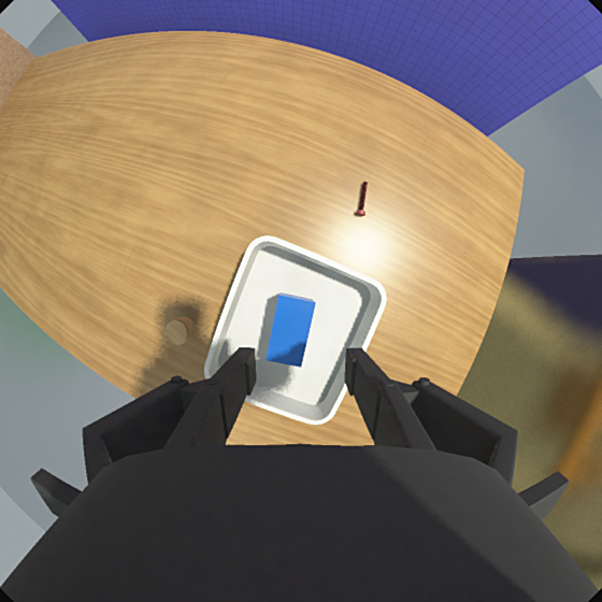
### Which one are the fingertips closer to: the block or the bolt?
The block

### Sideways distance, fingertips to the tray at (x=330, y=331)?
Right 3.0 cm

### How far must you still advance to be level with the cylinder?
Approximately 8.4 cm

